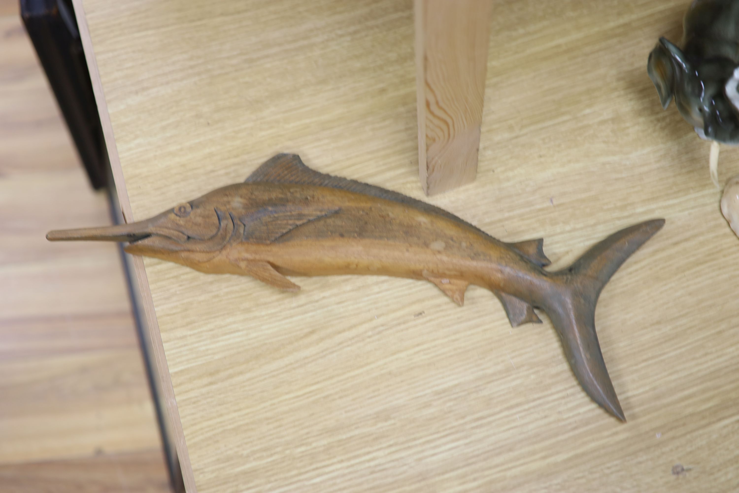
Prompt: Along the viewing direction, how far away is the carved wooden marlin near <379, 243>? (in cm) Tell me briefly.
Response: 71.3 centimetres from the camera.

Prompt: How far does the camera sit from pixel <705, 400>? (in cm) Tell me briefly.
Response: Maybe 71.4 centimetres.

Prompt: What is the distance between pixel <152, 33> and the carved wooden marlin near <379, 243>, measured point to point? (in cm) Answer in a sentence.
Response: I get 28.1 centimetres.

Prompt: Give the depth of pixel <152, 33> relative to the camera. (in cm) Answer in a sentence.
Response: It's roughly 80.3 centimetres from the lens.

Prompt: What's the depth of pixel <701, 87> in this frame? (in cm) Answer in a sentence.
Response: That's 71.0 centimetres.

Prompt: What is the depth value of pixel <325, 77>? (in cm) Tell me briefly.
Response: Looks like 79.1 centimetres.

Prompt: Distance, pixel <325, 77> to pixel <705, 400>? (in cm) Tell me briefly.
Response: Roughly 40.1 centimetres.

